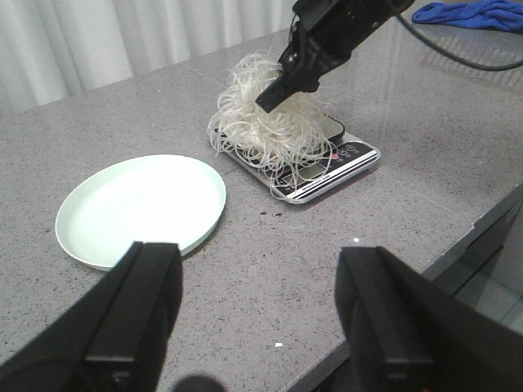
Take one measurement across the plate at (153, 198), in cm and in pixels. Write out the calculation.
Real size ≈ 18.1 cm
Edge pixels: (56, 226), (225, 193)
Apparent size = √((225 - 56)² + (226 - 193)²) = 172 px
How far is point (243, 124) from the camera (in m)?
0.478
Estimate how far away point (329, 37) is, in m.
0.372
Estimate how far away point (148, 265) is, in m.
0.099
